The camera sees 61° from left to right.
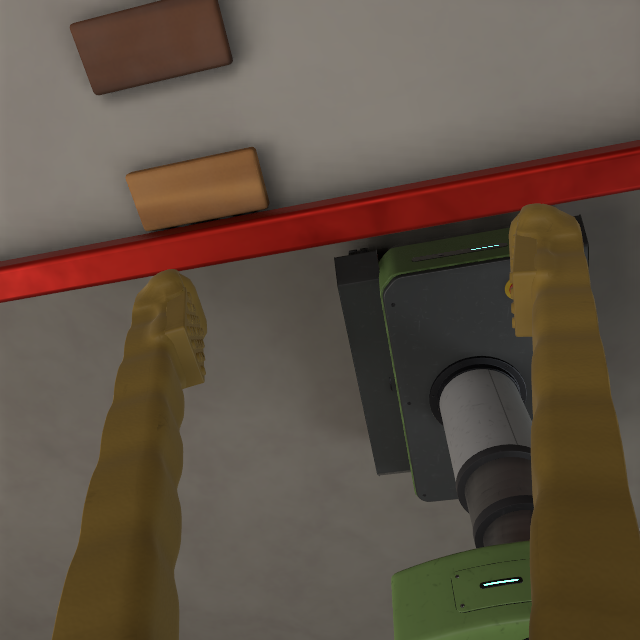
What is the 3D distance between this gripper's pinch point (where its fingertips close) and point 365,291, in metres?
0.97

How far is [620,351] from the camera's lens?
1.33 meters

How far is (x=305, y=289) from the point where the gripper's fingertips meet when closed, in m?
1.14

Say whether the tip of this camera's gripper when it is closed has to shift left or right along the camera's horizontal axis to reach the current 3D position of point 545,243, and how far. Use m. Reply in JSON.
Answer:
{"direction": "right", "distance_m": 0.049}

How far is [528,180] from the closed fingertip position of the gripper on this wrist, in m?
0.25

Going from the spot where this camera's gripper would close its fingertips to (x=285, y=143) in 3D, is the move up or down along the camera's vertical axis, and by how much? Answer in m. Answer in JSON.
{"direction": "up", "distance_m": 0.113}

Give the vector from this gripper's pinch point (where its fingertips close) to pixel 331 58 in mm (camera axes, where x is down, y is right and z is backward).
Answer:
(-161, -2, -193)

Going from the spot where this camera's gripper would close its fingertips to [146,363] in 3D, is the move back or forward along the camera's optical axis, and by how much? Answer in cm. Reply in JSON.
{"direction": "back", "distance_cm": 4.4}

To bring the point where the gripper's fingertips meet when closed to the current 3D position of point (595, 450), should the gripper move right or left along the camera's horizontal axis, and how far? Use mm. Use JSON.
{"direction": "right", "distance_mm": 29}

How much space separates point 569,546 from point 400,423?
49.38 inches

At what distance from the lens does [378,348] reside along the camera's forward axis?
1199 mm

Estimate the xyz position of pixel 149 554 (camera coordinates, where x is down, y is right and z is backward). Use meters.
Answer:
(0.034, -0.025, -0.078)

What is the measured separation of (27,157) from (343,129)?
239 millimetres

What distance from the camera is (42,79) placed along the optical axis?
38.3cm

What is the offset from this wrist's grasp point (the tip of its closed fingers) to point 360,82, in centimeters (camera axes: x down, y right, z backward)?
(-14.8, 1.8, -19.9)

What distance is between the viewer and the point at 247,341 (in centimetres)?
138.8

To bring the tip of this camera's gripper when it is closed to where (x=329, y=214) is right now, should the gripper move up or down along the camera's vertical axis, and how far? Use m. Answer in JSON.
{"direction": "up", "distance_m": 0.061}

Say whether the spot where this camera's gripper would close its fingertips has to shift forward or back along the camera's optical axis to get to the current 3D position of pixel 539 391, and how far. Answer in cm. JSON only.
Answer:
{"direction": "back", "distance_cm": 8.0}

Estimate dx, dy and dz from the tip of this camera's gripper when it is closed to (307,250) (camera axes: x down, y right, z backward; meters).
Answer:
(-0.147, -0.038, -1.089)
